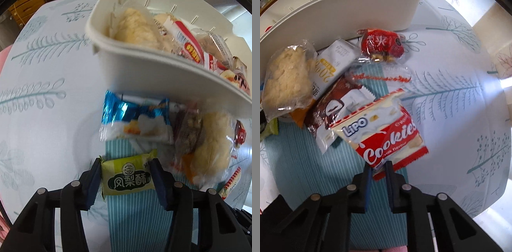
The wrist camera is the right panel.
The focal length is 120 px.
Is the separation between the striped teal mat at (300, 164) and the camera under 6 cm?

No.

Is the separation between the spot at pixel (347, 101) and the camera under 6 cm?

No.

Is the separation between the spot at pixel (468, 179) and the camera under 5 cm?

No.

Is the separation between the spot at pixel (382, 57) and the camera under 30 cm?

Yes.

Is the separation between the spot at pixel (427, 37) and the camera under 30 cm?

Yes.

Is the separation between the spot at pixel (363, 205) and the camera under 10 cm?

Yes.

